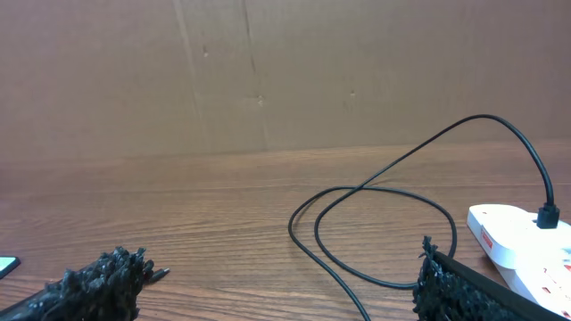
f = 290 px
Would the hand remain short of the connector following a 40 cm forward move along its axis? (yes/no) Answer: No
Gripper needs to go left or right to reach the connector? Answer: Pretty sure it's right.
